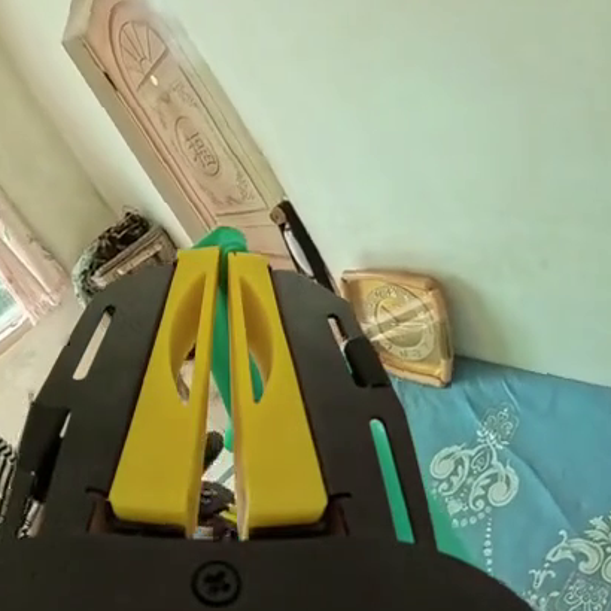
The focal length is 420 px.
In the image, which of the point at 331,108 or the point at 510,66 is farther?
the point at 331,108

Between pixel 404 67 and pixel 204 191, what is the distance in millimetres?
1445

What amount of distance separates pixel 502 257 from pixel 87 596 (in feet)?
3.71

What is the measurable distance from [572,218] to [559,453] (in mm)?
578

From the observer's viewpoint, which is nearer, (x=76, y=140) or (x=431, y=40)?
(x=431, y=40)

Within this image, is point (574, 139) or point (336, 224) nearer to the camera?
point (574, 139)

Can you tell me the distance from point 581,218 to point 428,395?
739mm

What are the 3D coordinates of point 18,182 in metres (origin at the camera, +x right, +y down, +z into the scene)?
(-2.186, -0.925, 2.599)

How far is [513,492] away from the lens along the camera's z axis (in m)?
0.95

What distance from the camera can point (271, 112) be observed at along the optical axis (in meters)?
1.23

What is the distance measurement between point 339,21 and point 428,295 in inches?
30.43

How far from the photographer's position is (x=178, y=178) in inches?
86.08

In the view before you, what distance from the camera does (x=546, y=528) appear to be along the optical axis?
0.84m

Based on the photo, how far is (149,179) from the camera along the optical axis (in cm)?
219.6

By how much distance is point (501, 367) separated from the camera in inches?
50.57

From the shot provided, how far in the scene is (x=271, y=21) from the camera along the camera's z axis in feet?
3.16

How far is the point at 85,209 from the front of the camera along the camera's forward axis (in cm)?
294.6

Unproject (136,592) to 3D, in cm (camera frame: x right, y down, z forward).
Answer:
(-2.0, 3.8, 4.4)

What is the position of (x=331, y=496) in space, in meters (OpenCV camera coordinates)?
(0.005, 0.032, 0.067)

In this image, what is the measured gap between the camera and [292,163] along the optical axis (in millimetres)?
1335

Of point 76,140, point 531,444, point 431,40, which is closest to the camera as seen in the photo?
point 431,40

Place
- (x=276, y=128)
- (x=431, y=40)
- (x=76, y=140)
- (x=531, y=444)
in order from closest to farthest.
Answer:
(x=431, y=40), (x=531, y=444), (x=276, y=128), (x=76, y=140)

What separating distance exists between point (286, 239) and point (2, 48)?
300.2 centimetres
